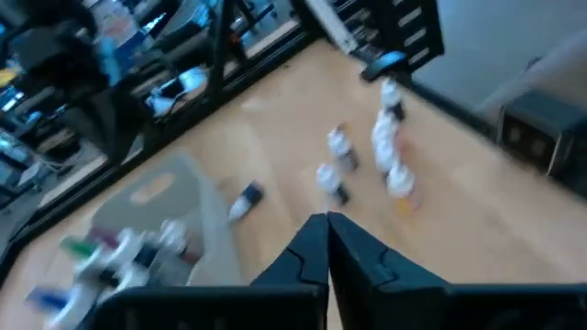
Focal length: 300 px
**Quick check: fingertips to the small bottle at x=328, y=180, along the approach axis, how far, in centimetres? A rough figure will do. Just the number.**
15

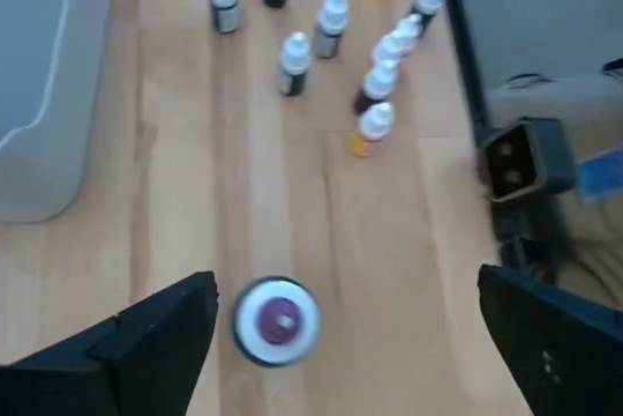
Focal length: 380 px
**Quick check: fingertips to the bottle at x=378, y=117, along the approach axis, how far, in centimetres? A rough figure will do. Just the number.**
13

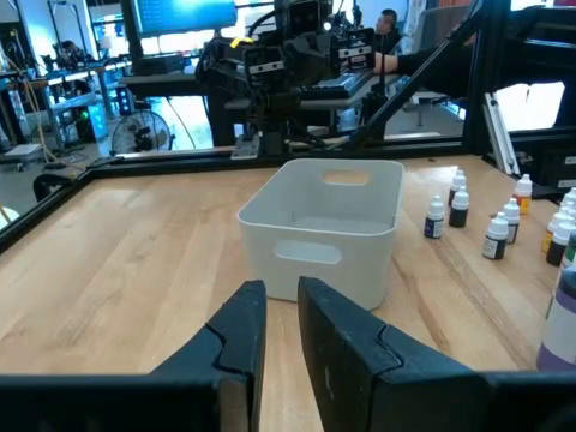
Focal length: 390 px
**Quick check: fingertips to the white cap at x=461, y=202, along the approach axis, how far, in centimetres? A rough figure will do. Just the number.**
34

